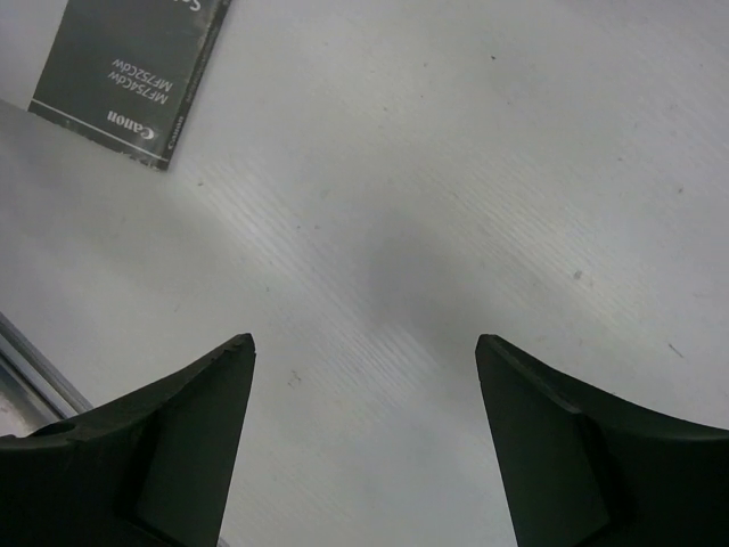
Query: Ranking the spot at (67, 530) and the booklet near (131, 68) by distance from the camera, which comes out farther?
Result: booklet near (131, 68)
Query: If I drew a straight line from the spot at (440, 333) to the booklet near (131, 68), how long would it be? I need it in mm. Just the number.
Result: 238
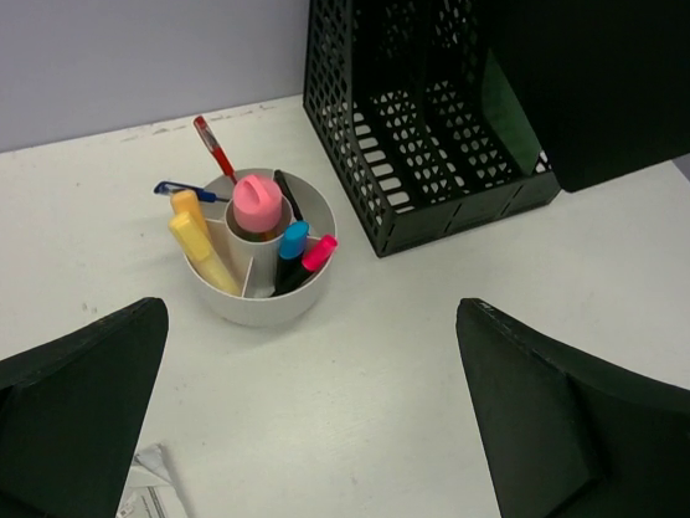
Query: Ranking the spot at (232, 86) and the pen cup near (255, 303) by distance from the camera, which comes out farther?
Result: spot at (232, 86)
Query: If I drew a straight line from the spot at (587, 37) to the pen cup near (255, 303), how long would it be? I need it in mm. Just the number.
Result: 355
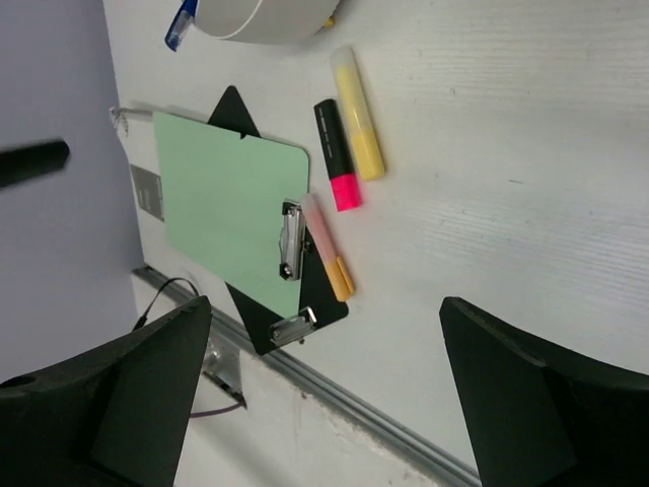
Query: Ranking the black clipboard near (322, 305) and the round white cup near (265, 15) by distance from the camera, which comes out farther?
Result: black clipboard
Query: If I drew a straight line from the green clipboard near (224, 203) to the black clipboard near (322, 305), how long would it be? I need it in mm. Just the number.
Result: 198
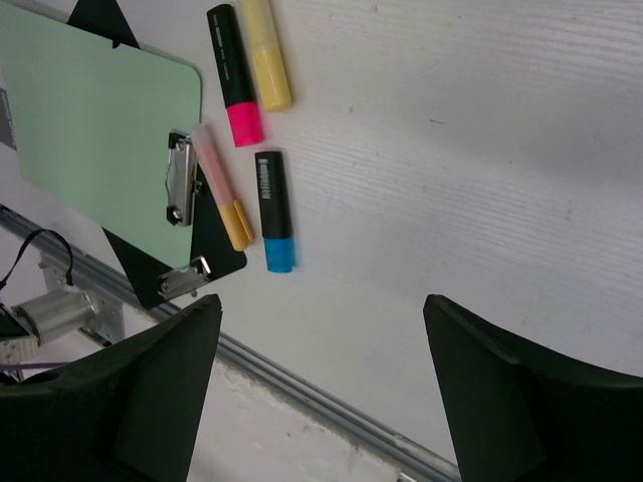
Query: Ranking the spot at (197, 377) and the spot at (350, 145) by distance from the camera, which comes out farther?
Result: spot at (350, 145)
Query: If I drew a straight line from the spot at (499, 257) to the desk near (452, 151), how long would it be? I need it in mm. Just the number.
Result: 77
